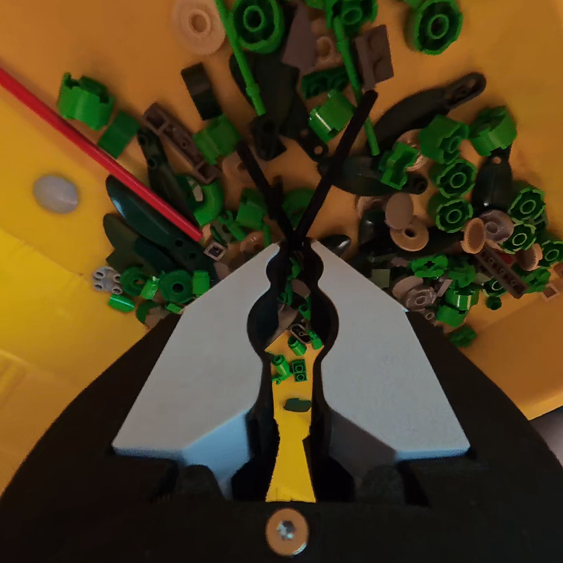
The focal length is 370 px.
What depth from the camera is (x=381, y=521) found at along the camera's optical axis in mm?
51

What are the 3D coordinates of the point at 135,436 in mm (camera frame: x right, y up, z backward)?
(-26, -28, -68)

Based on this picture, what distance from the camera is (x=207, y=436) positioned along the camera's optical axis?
0.220ft

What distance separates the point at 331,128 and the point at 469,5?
54mm

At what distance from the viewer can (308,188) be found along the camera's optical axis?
15.4cm

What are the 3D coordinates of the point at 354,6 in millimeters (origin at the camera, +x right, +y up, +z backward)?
(22, 83, -108)

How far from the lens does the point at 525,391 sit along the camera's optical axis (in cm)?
17.8

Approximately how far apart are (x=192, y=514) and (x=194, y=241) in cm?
12.2

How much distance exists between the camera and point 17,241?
0.531 ft

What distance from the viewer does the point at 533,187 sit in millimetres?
150

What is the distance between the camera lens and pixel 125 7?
0.384ft

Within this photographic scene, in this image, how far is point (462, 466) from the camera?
0.061 m

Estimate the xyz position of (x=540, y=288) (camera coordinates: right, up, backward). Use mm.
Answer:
(131, -3, -178)

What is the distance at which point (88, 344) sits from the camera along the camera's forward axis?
0.162 meters
